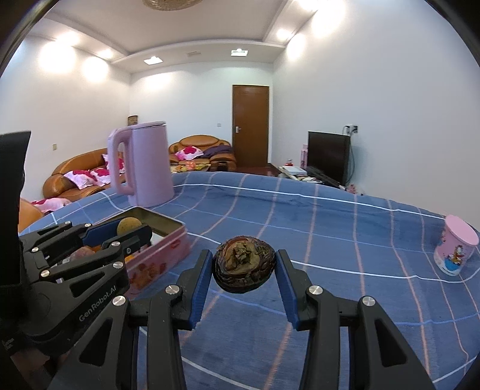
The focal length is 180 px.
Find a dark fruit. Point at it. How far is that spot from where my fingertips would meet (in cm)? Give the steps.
Where the fingertips would meet: at (243, 257), depth ≈ 12.9 cm
Dark fruit: at (244, 267), depth ≈ 10.5 cm
Ahead = object depth - fingertip depth = 10.5 - 12.9 = -2.4 cm
Right of the fingertips ≈ 0.0 cm
Down from the fingertips ≈ 0.0 cm
Straight-line distance = sqrt(ahead^2 + right^2 + down^2) = sqrt((-2.4)^2 + 0.0^2 + 0.0^2) = 2.4 cm
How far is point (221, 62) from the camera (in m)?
3.406
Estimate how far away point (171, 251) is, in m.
0.235
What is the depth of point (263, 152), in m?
4.398
